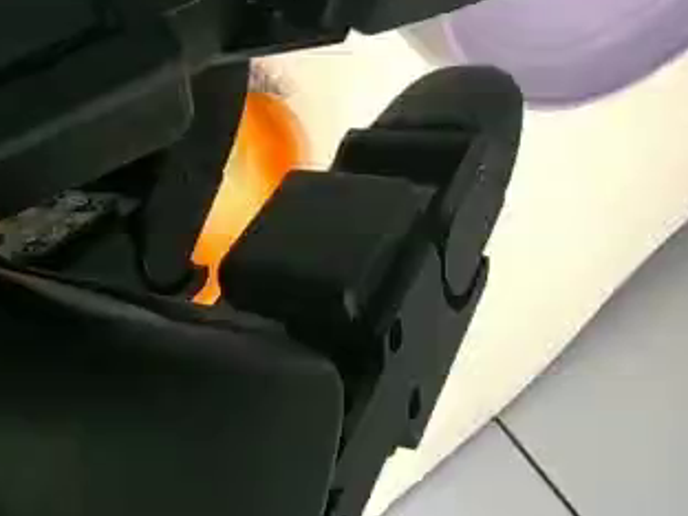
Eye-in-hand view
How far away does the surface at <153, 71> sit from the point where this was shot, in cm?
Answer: Approx. 6.9 cm
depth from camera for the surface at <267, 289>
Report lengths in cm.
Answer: Approx. 9.6 cm
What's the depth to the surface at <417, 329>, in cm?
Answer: Approx. 10.4 cm
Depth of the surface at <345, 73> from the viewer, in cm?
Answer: Approx. 27.4 cm
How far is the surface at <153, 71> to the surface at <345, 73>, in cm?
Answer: Approx. 21.1 cm
